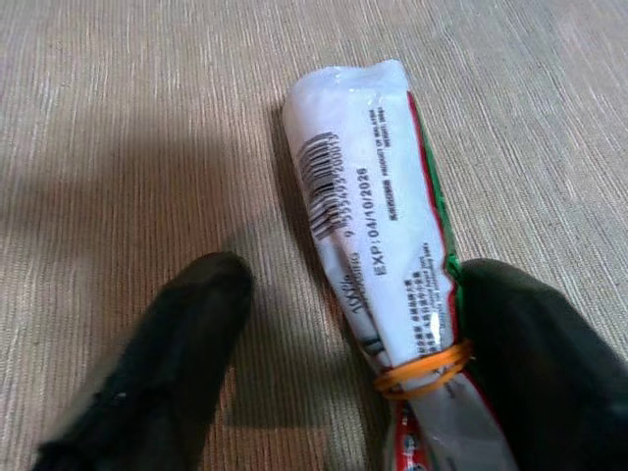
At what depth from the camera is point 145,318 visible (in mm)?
68

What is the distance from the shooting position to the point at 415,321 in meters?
0.084

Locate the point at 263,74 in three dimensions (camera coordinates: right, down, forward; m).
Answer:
(-0.019, -0.058, 0.143)

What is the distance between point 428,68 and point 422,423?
122mm

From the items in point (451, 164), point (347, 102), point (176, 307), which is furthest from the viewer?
point (451, 164)

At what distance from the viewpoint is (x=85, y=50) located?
5.63 inches

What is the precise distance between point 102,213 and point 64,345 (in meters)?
0.038

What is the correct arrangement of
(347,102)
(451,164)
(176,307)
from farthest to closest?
(451,164) → (347,102) → (176,307)

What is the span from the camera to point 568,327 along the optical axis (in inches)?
2.62

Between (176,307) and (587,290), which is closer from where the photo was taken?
(176,307)

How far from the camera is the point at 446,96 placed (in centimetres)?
14.2

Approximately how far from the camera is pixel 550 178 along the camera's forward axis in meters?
0.129

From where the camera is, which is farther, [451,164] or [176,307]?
[451,164]

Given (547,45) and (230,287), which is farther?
(547,45)

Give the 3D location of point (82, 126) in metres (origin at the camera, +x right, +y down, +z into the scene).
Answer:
(-0.076, -0.035, 0.129)

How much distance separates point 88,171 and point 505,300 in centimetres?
11.9

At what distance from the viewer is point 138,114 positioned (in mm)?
132

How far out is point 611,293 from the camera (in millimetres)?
113

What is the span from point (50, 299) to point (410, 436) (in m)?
0.093

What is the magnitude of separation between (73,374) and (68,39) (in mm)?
120

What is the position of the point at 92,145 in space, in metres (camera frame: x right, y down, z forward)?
(-0.071, -0.028, 0.125)

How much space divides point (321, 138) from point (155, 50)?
8.6cm

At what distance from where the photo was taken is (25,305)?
10.1cm
